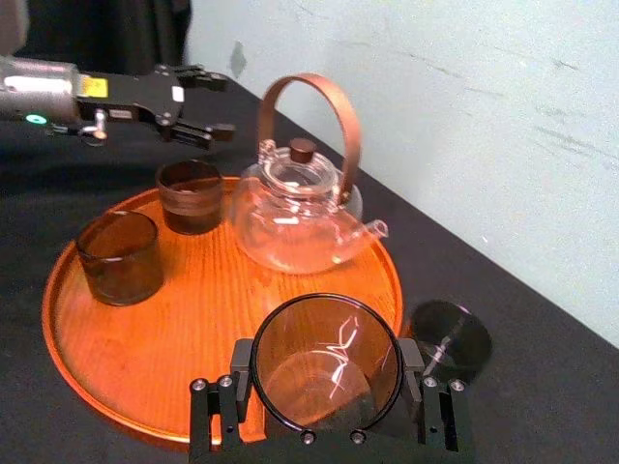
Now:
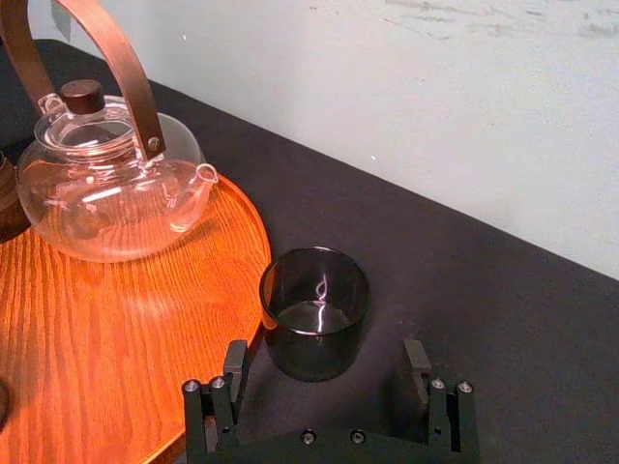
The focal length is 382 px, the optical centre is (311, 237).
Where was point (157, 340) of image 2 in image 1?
hidden
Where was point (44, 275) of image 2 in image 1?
[227, 267]
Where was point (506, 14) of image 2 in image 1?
out of view
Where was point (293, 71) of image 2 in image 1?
[434, 155]
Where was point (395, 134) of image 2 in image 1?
[511, 226]
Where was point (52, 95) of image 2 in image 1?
[271, 141]
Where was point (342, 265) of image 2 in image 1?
[467, 322]
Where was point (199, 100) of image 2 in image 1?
[338, 153]
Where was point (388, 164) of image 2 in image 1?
[497, 248]
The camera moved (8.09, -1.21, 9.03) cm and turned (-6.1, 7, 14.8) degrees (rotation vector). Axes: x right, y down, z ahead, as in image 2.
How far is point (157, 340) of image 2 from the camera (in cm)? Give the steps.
Match in image 1: hidden, so can't triangulate
Depth ≈ 25.9 cm
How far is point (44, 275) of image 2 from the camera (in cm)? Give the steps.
Match in image 1: (227, 267)
Lens distortion: small
Without the rotation = (227, 267) rotated by (6.1, -7, -14.8) degrees = (183, 254)
Shift in x = 183 − 44 = 139 px
Pixels from centre = 183 − 311 = -128 px
Depth = (focal length × move right − pixels from centre × move ahead) ÷ shift = (382 × 8.09 − (-128) × 9.03) ÷ 139 = (3090.38 − (-1155.84)) ÷ 139 = 4246.22 ÷ 139 = 30.5 cm
